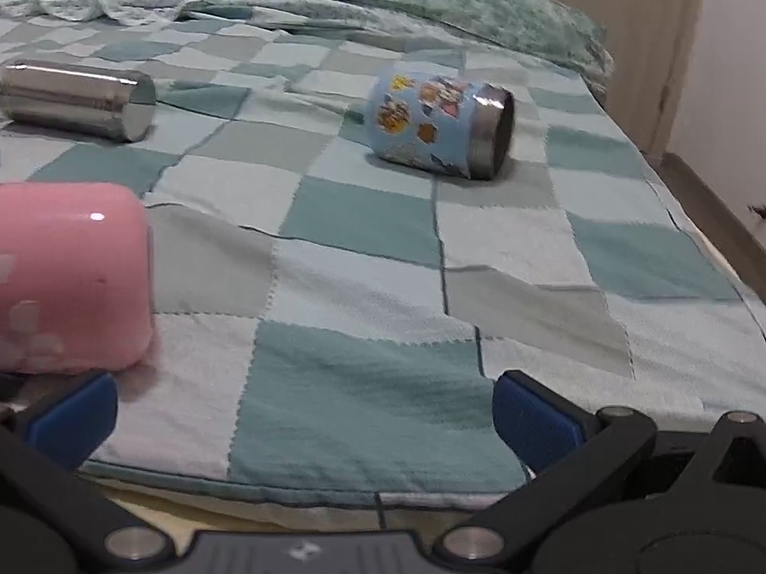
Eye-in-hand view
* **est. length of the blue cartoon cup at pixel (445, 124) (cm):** 12
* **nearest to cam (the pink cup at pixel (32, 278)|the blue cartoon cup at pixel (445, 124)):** pink cup
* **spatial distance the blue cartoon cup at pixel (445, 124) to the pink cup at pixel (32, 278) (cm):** 34
